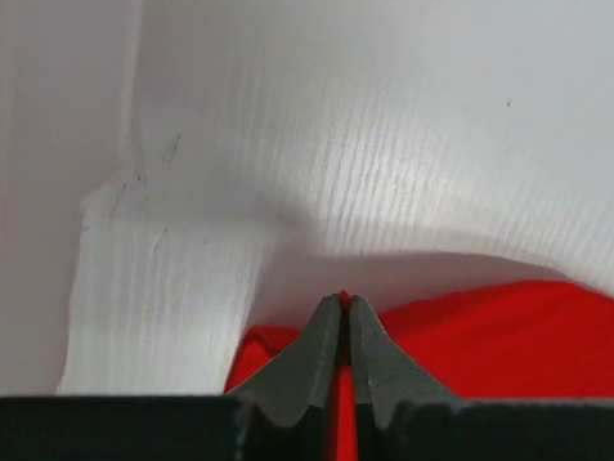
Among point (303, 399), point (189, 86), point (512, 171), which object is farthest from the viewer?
point (512, 171)

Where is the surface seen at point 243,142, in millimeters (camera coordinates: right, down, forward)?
(-20, -28, 168)

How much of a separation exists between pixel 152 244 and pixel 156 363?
0.154ft

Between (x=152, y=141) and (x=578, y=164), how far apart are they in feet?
0.503

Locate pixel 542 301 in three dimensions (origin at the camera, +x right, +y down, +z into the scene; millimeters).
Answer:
(96, 29, 197)

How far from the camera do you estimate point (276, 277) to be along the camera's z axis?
0.184 metres

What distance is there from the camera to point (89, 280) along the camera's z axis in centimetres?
17.6

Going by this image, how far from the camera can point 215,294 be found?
18.3 centimetres

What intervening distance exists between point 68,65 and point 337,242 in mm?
100

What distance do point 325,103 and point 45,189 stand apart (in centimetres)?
9.2

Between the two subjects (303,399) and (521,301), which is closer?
(303,399)

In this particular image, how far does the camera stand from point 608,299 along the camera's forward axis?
0.675 feet

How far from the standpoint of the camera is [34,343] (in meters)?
0.180

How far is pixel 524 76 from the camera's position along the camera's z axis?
0.564 feet

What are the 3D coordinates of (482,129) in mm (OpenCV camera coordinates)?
(62, -36, 176)

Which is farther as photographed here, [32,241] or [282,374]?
[32,241]

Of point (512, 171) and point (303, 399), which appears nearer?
point (303, 399)

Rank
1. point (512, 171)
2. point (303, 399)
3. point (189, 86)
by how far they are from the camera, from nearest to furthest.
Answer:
1. point (303, 399)
2. point (189, 86)
3. point (512, 171)

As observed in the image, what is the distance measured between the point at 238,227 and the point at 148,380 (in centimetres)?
6.9

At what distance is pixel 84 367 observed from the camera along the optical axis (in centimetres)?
18.6

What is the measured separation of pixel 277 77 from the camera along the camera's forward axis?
0.162 m

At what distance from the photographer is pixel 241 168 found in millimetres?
170

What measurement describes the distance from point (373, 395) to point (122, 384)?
0.468 feet
